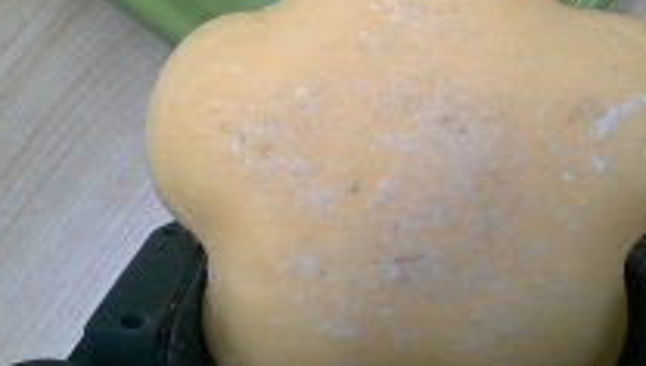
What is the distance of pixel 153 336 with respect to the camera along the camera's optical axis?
6.2cm

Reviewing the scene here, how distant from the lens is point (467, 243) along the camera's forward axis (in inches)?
2.41

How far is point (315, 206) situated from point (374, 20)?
18 millimetres

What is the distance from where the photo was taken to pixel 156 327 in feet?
0.207

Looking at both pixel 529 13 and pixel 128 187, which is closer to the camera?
pixel 529 13

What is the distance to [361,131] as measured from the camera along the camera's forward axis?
0.061 meters

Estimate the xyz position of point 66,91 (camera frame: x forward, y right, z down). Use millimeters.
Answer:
(186, -69, -24)

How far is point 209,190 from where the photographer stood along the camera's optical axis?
0.210ft

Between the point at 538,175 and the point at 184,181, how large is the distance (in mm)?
33

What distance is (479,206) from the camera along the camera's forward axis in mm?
61

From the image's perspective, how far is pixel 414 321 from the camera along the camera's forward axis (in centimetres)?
6.2

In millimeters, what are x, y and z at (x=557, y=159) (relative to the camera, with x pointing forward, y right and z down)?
(61, 21, -2)

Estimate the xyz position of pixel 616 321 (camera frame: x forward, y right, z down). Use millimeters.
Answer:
(66, 30, 14)

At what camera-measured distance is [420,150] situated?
6.1 cm

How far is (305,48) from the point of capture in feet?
0.209

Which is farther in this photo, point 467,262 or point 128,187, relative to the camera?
point 128,187

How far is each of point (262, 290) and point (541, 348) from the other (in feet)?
0.089

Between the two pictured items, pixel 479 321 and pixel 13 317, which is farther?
pixel 13 317

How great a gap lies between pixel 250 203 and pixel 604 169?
0.032 meters
